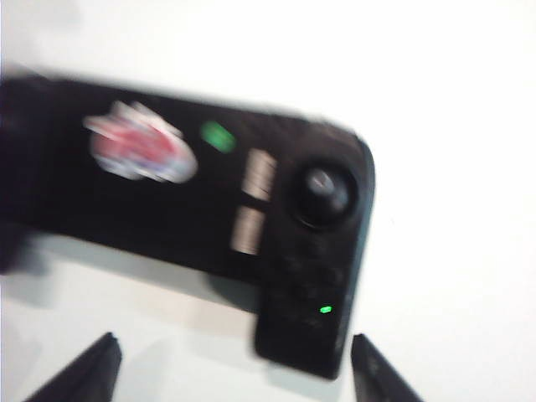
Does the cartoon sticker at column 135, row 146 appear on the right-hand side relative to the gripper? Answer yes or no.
no
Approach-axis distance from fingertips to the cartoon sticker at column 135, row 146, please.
approximately 116 millimeters
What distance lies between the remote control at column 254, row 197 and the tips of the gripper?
approximately 92 millimeters
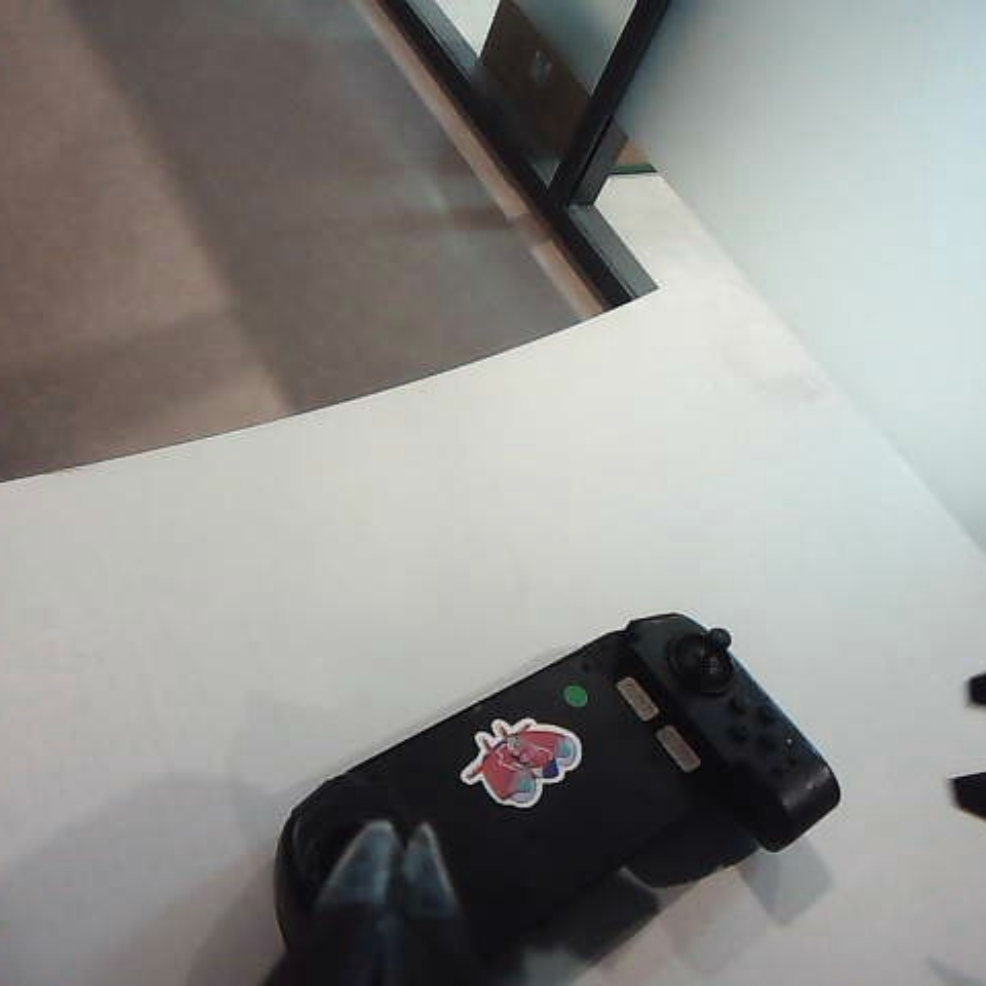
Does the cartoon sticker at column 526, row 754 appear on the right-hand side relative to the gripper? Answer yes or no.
yes
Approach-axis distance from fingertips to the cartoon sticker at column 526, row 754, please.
approximately 208 millimeters
